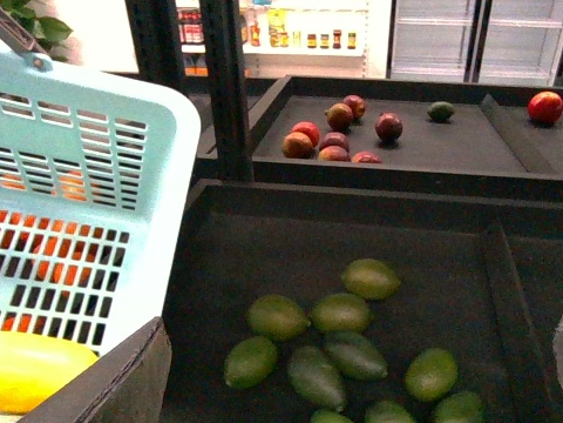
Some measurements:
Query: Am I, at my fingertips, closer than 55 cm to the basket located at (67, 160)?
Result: yes
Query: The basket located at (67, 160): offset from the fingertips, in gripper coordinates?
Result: left by 23.3 cm, down by 9.2 cm, forward by 31.8 cm
